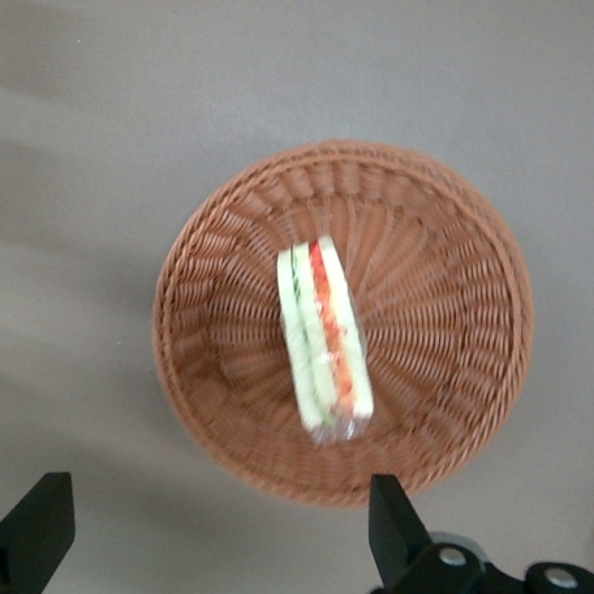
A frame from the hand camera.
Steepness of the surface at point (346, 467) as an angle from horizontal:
52°
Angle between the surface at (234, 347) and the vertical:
89°
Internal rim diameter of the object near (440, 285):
27cm
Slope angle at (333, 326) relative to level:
38°
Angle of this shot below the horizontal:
80°
